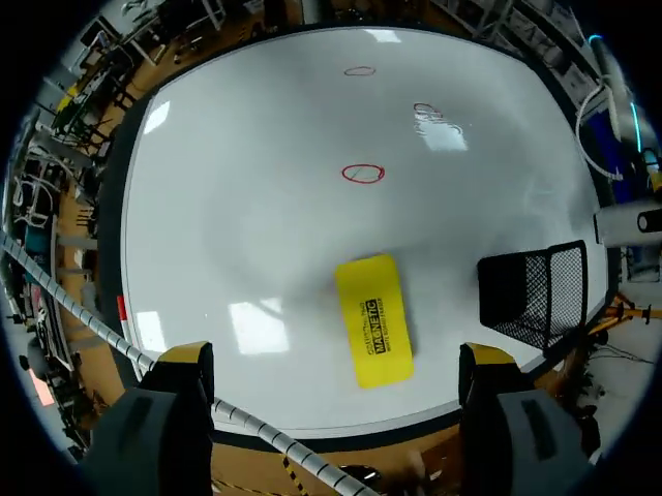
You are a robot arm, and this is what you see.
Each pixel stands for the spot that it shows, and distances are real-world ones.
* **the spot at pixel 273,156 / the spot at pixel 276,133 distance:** 3.0 cm
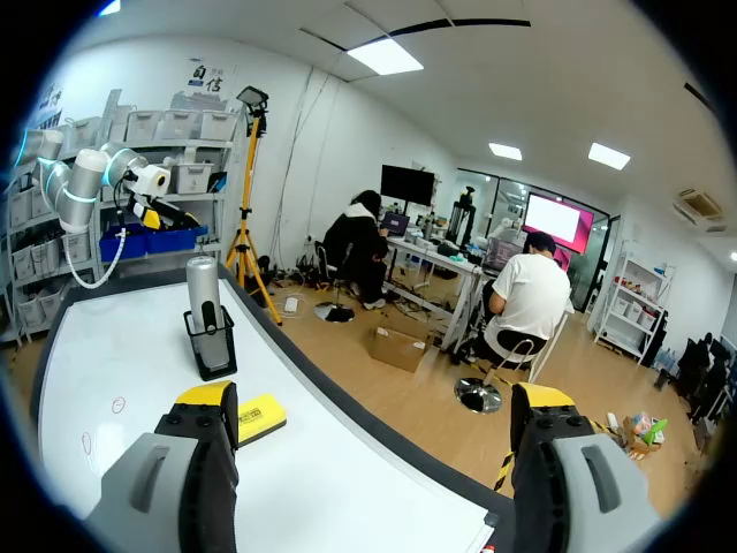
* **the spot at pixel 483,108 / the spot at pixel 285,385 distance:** 362.7 cm
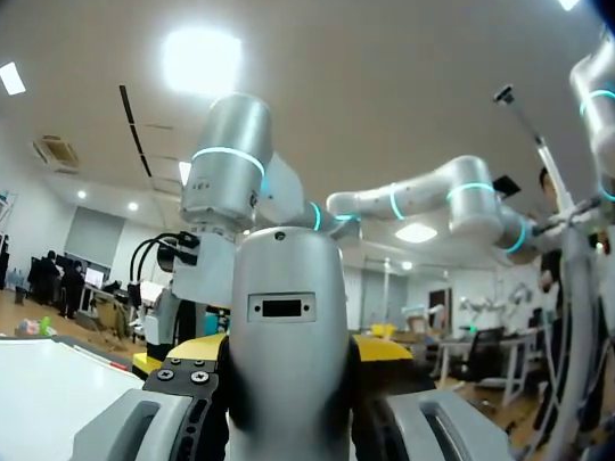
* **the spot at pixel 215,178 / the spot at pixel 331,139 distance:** 223.9 cm
